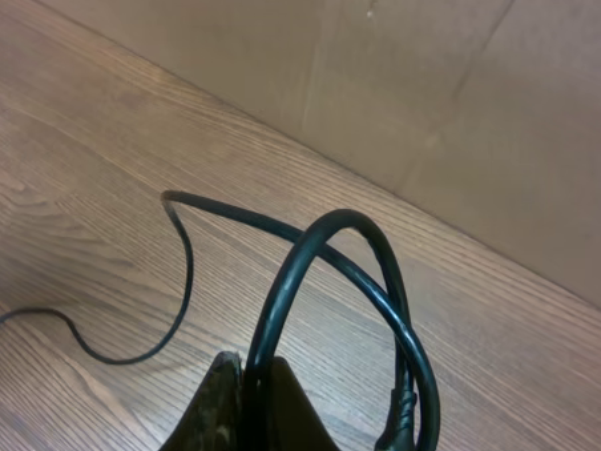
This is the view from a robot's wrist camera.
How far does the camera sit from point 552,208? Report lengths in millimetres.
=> 446 millimetres
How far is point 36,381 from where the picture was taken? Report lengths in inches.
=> 16.9 inches
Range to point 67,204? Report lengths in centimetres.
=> 51.9 centimetres
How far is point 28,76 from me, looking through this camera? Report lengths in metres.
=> 0.600 metres
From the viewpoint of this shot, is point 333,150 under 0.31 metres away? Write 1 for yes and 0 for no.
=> 0
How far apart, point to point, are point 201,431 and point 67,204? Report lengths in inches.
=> 21.2 inches
